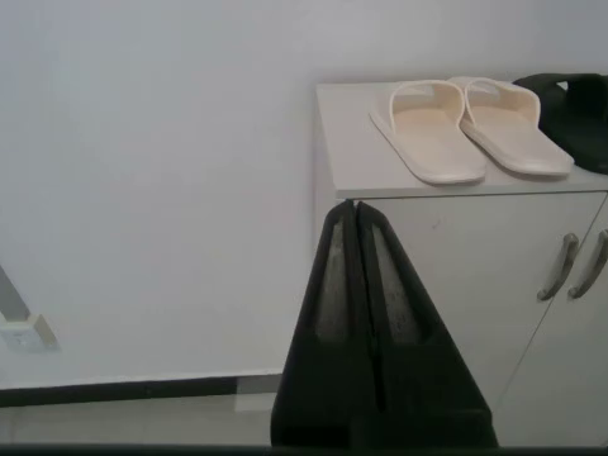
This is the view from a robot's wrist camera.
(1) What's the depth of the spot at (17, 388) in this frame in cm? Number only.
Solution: 103.1
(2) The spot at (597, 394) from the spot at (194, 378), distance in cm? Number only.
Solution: 87.8
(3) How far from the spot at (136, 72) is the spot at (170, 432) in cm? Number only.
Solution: 85.8
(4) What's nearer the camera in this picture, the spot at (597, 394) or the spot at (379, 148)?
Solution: spot at (379, 148)
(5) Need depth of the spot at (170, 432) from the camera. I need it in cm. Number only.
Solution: 103.7
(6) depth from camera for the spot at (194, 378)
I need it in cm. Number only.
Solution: 106.0
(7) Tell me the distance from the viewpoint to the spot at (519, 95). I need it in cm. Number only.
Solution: 48.1
